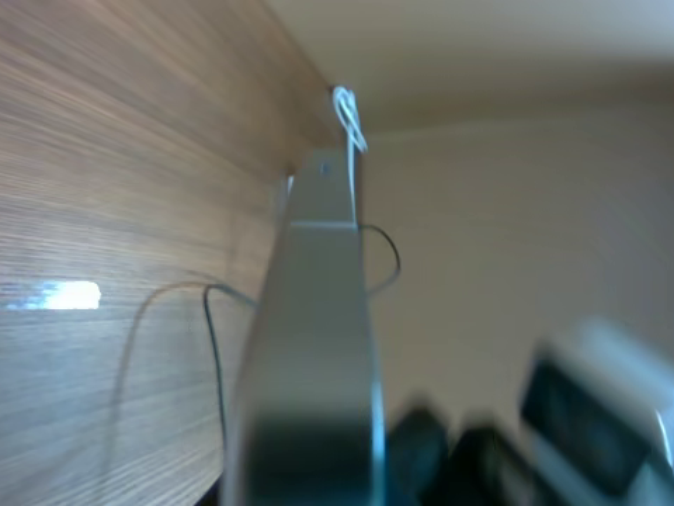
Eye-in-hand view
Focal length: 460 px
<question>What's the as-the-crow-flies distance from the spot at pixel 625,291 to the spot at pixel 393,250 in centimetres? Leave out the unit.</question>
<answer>45.3</answer>
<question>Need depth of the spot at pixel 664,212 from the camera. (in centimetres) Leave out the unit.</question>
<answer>88.2</answer>
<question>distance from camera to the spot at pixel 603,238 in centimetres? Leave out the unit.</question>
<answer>90.8</answer>
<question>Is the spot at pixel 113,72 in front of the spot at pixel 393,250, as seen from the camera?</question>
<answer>yep</answer>
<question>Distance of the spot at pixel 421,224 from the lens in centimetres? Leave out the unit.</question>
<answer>101.6</answer>
